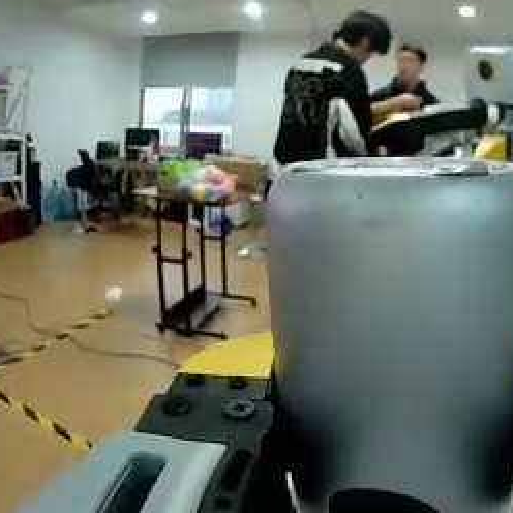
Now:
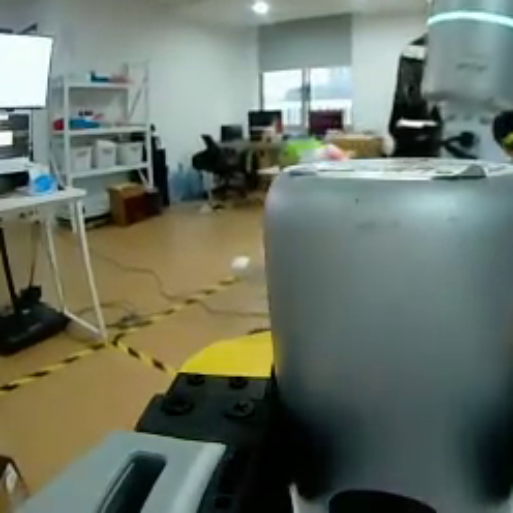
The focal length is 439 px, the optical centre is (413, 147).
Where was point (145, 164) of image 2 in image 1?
[19, 177]
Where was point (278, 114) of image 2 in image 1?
[156, 134]
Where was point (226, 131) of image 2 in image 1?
[103, 147]
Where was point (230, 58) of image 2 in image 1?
[112, 70]
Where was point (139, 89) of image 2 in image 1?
[19, 94]
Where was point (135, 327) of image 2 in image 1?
[4, 365]
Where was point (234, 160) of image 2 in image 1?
[109, 179]
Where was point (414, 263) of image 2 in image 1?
moved
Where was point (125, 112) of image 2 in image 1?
[2, 117]
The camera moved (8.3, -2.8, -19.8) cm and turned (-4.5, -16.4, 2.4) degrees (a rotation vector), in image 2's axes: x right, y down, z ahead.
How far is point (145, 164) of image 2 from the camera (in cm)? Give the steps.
Same point in image 1: (19, 177)
Lens distortion: too large to triangulate
Depth by eye ≈ 424.7 cm
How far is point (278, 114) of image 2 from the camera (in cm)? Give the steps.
Same point in image 1: (156, 134)
Lens distortion: too large to triangulate
Depth by eye ≈ 539.8 cm
